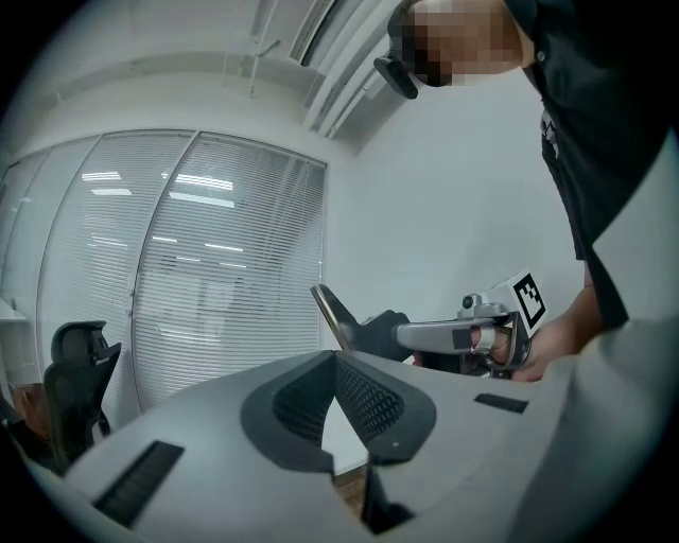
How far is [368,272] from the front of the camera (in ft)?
3.375

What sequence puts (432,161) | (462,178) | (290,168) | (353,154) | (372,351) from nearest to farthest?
(372,351) → (462,178) → (432,161) → (290,168) → (353,154)

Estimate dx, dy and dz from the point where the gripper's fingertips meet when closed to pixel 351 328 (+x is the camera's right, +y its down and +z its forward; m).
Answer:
(0.005, 0.006, 0.050)

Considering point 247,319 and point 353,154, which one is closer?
point 247,319

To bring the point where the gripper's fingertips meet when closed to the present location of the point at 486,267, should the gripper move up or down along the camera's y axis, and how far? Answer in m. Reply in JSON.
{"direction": "up", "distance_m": 0.068}

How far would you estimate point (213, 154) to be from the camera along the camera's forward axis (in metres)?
0.821

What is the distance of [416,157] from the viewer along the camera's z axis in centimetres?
84.3

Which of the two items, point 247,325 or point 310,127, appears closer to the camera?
point 247,325

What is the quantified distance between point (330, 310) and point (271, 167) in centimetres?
129.2

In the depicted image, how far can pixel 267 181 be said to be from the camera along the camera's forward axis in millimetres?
994

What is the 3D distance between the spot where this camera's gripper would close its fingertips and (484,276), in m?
0.680

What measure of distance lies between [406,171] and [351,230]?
1.885 ft

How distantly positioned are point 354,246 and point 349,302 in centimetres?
42.2

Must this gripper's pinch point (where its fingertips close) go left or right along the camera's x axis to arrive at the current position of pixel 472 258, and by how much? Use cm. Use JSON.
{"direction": "right", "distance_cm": 53.9}

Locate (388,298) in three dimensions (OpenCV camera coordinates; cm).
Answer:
(26.9, 14.7, 84.0)

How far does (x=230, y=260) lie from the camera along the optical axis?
811mm

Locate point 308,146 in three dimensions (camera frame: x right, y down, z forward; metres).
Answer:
(-0.274, -1.106, 1.194)

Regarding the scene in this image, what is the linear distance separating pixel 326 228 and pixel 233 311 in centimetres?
79.4

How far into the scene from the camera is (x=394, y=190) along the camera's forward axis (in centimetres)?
97.0

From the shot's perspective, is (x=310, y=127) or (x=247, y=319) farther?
(x=310, y=127)

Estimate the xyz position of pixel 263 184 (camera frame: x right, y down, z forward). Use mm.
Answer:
(-528, -614, 978)

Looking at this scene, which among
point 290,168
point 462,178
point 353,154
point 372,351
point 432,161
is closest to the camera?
point 372,351

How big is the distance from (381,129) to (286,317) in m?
1.773

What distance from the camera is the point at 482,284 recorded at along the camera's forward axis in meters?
0.499

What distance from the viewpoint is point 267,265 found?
910mm

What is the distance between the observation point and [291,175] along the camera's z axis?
3.570 ft

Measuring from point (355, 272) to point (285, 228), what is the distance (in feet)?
1.837
